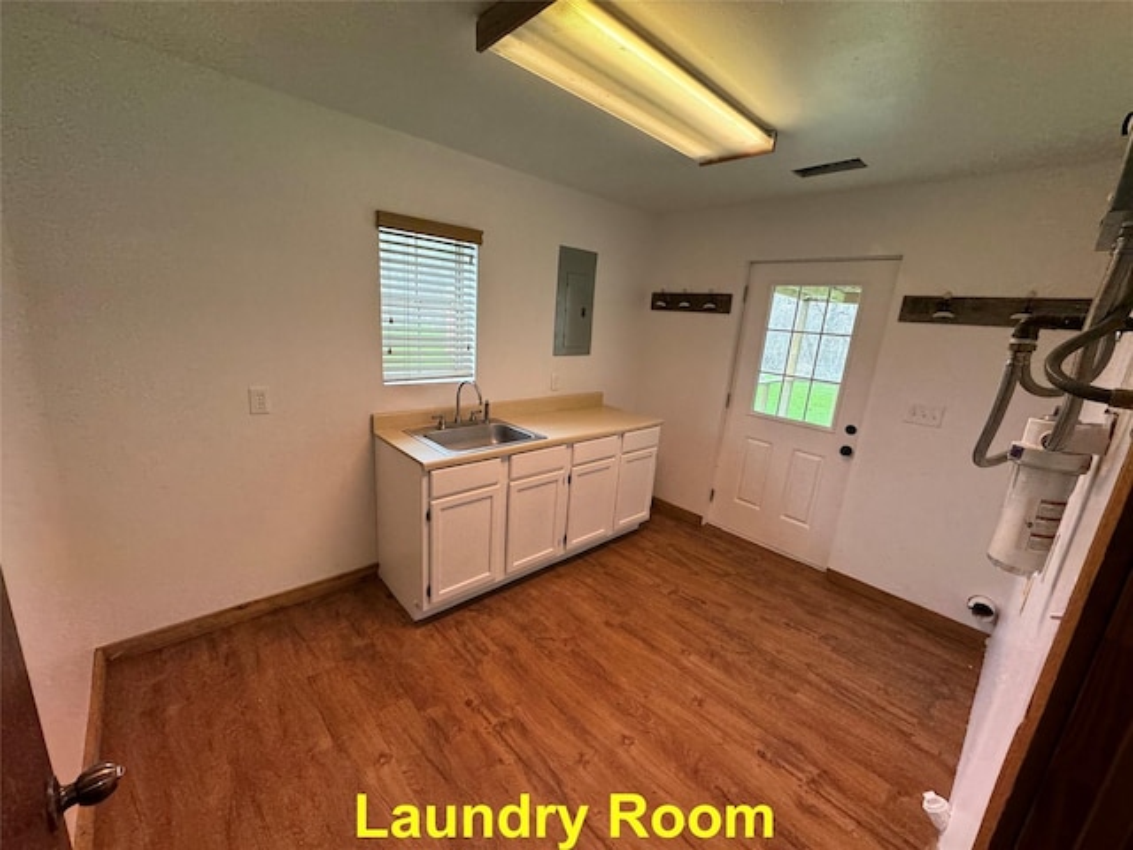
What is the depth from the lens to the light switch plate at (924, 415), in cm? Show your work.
Edge pixels: (905, 412), (944, 417)
True size across the line of sight ≈ 21.4 cm
Size in pixels = √((944 - 905)² + (417 - 412)²) = 39 px
Focal length ≈ 440 px
Distance = focal length · true size / size in pixels = 440 · 21.4 / 39 = 241.4 cm
